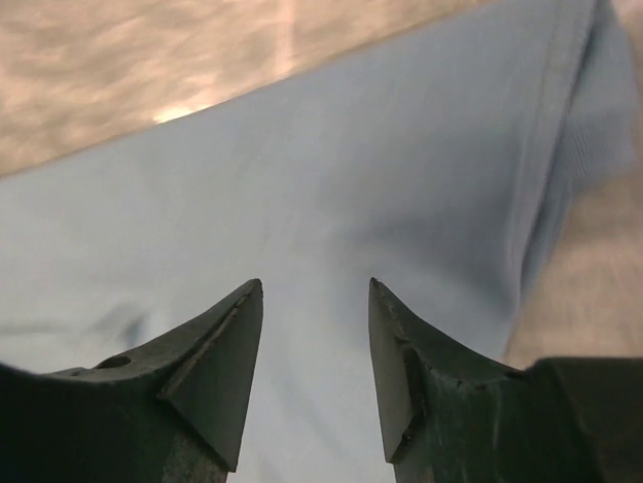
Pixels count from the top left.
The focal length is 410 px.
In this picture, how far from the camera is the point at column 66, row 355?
In camera coordinates, the point at column 66, row 355 has a depth of 27.8cm.
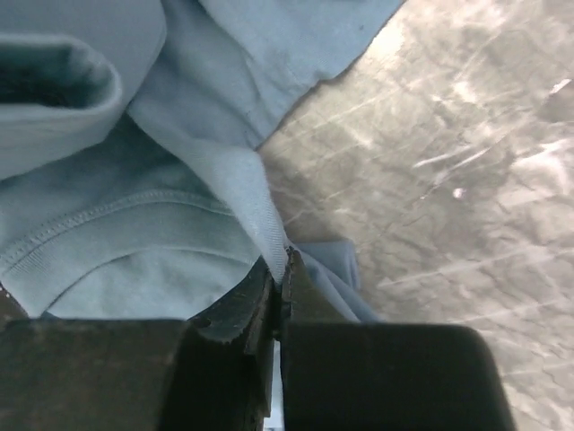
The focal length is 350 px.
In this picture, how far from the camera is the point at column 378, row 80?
In camera coordinates, the point at column 378, row 80 has a depth of 15.2cm.
